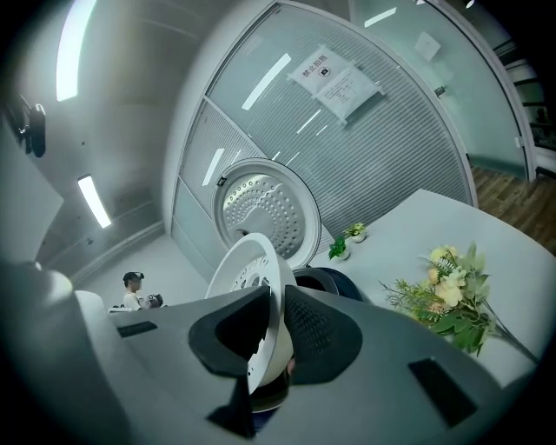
Q: The spot at pixel (353, 126) and the spot at pixel (168, 169): which of them is farther from the lens?
Options: the spot at pixel (168, 169) | the spot at pixel (353, 126)
A: the spot at pixel (168, 169)
Q: Distance between the spot at pixel (294, 179) and the spot at pixel (199, 182) please
Options: 2187 mm | 3344 mm | 1431 mm
A: 1431 mm
Q: Tell me if the spot at pixel (375, 136) is beyond 900 mm from the camera.
Options: No | Yes
A: No
Q: what is distance between the spot at pixel (375, 136) and the spot at pixel (168, 169)
Options: 4896 mm | 10715 mm | 1022 mm | 2237 mm
A: 2237 mm
Q: I'm checking: the spot at pixel (294, 179) further than 380 mm from the camera?
Options: Yes | No
A: No
Q: Need depth of the spot at pixel (261, 168) from the camera.
Options: 226 mm | 72 mm | 127 mm
A: 226 mm
